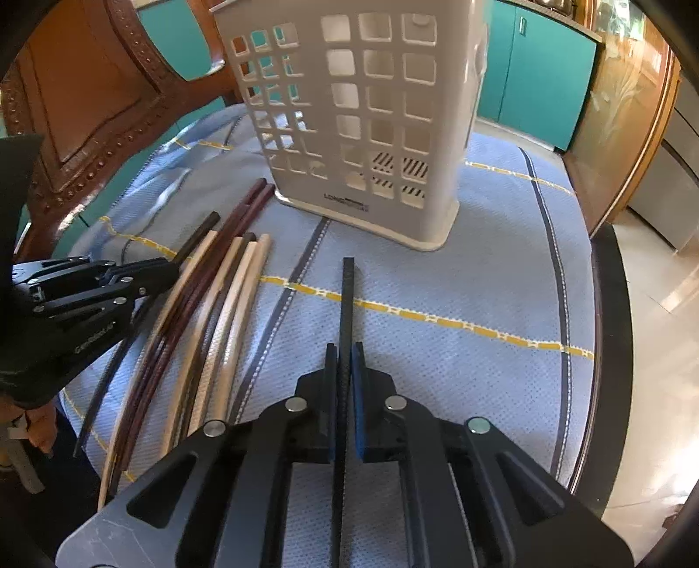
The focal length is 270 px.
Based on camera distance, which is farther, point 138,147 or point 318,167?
point 138,147

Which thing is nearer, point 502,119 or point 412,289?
point 412,289

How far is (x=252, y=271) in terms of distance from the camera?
6.20 inches

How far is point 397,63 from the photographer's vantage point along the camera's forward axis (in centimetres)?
7.6

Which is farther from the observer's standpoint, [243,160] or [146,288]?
[243,160]

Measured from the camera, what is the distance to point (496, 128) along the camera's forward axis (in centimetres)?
109.1

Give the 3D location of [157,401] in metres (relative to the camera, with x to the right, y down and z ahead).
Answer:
(-0.110, 0.069, 0.118)

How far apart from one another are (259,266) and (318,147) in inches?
3.11

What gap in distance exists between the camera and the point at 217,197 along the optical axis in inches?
7.98

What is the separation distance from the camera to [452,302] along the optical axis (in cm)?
13.8

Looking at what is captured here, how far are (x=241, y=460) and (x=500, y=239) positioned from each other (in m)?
0.18

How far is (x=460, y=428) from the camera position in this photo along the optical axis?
7.1cm

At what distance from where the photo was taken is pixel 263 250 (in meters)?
0.17

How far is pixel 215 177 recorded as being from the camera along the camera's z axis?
0.22 m

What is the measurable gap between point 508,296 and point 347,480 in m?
0.13

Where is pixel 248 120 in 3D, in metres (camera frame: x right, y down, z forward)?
(-0.113, -0.188, 0.255)

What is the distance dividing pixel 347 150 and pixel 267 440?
135mm

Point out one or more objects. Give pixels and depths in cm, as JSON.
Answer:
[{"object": "black chopstick", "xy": [347, 297], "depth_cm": 14.4}]
